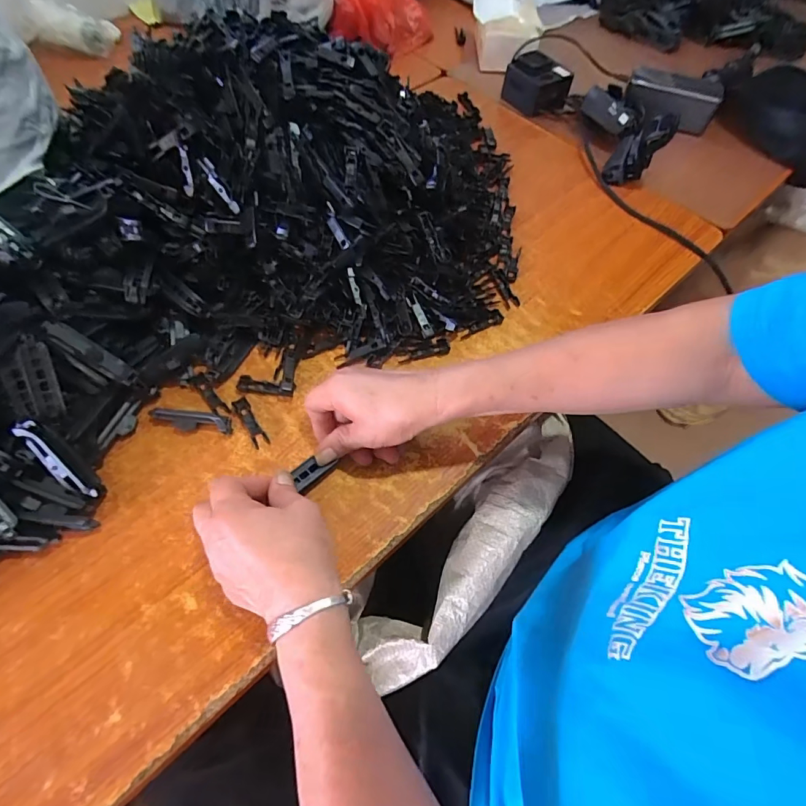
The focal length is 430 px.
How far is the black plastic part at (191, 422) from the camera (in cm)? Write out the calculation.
Endpoints: (150, 416), (231, 424)
Actual size ≈ 7.4 cm
Apparent size = √((231 - 150)² + (424 - 416)²) = 81 px
Depth = focal length × actual size / apparent size = 430 × 7.4 / 81 = 39.3 cm
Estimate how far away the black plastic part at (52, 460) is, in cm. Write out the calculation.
Endpoints: (20, 422), (97, 499)
Actual size ≈ 8.7 cm
Apparent size = √((97 - 20)² + (499 - 422)²) = 109 px
Depth = focal length × actual size / apparent size = 430 × 8.7 / 109 = 34.3 cm
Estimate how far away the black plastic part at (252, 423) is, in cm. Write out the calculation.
Endpoints: (232, 401), (259, 448)
Actual size ≈ 5.0 cm
Apparent size = √((259 - 232)² + (448 - 401)²) = 54 px
Depth = focal length × actual size / apparent size = 430 × 5.0 / 54 = 39.8 cm
